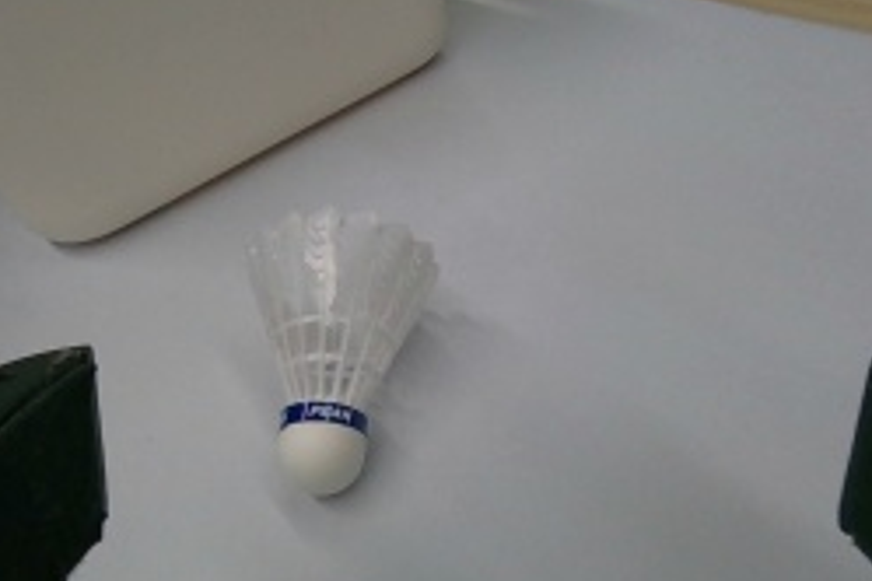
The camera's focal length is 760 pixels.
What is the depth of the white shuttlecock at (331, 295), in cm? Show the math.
Actual span: about 7.1 cm
Edges: (277, 438), (361, 216)
Apparent span = sqrt((361 - 277)^2 + (438 - 216)^2) = 237 px
Depth = focal length * actual span / apparent span = 760 * 7.1 / 237 = 22.8 cm
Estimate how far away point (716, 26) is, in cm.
38.4
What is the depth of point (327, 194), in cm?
34.4
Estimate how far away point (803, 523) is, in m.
0.193
